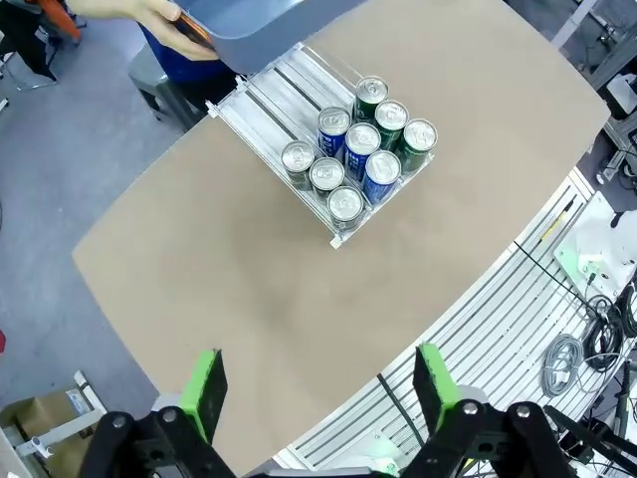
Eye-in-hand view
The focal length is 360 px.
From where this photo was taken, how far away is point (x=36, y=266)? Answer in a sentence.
Point (x=36, y=266) sits 1563mm from the camera.
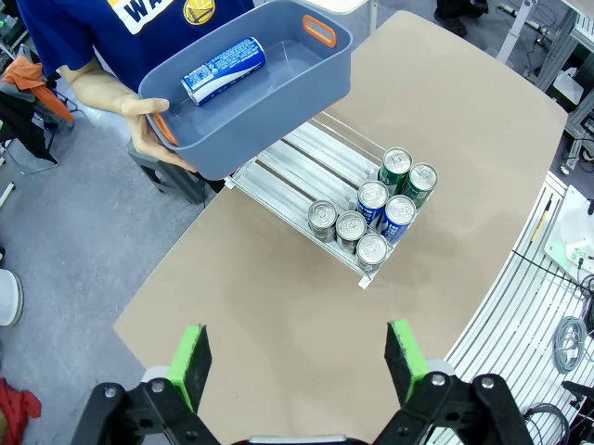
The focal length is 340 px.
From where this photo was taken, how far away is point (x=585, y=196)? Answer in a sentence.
Point (x=585, y=196) sits 1458mm from the camera.
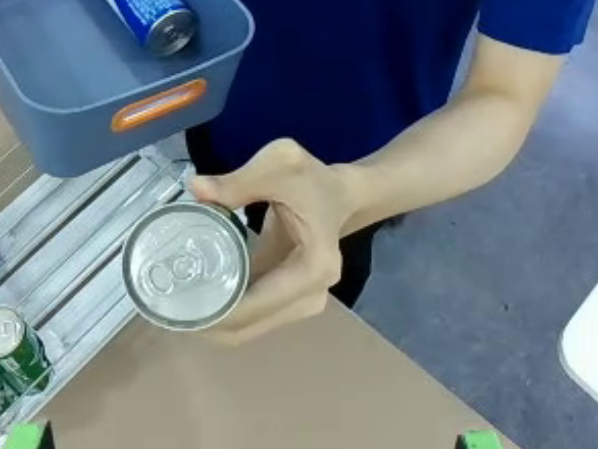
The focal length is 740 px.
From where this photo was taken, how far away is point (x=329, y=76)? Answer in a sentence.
Point (x=329, y=76) sits 766mm from the camera.
